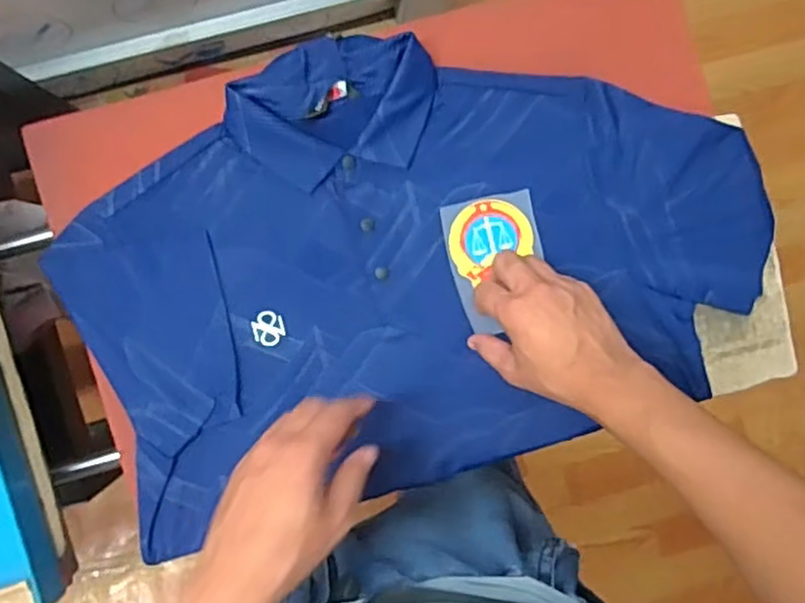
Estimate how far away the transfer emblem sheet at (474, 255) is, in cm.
61.5
